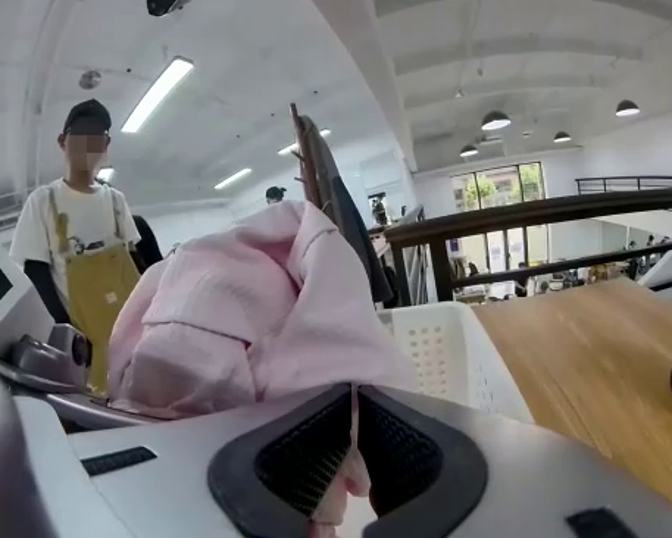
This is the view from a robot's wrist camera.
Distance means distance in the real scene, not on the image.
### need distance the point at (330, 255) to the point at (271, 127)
528.2 centimetres

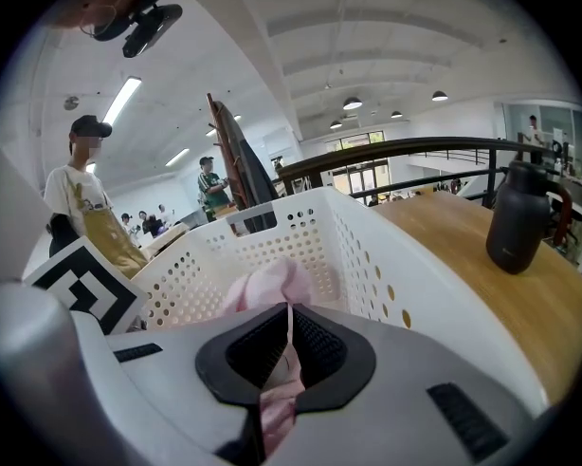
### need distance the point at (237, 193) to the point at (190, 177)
547.8 centimetres

